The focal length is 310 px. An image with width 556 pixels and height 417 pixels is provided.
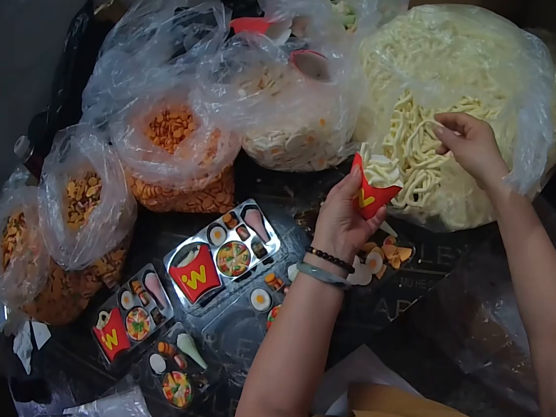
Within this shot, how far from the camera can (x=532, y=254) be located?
0.826ft

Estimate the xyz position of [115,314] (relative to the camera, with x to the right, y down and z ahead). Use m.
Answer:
(-0.312, 0.175, 0.479)

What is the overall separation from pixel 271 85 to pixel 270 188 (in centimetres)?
20.5

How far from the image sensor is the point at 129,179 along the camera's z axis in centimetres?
50.8

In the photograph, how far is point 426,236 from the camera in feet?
1.515

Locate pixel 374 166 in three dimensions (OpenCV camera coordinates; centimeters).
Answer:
(13.0, -5.8, 40.0)

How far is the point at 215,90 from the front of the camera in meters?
0.429

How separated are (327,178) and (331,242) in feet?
0.675

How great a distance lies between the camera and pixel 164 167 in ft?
1.427

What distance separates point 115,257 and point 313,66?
0.494 meters

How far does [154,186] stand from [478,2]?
2.399ft

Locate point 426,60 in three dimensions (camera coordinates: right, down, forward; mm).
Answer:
(234, -265, 437)

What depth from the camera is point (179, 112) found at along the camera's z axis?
607 millimetres

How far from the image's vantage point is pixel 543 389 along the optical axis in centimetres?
18.4

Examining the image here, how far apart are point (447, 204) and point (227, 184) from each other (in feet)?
1.242

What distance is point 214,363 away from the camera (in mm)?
430

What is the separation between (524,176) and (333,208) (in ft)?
0.752

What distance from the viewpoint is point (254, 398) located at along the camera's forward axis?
0.286 metres
